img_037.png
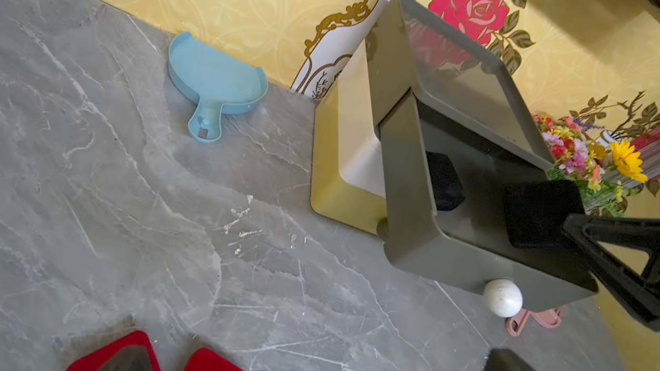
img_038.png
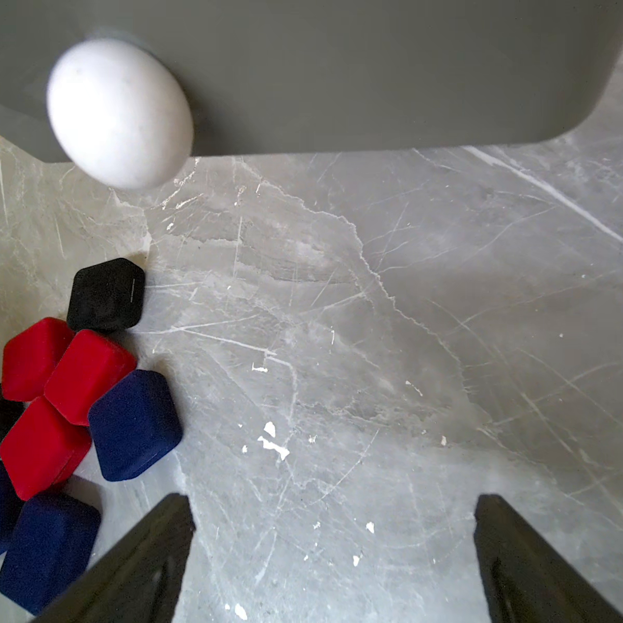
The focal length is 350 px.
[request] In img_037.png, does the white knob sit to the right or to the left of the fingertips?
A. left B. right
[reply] B
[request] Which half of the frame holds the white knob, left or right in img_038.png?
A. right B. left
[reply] B
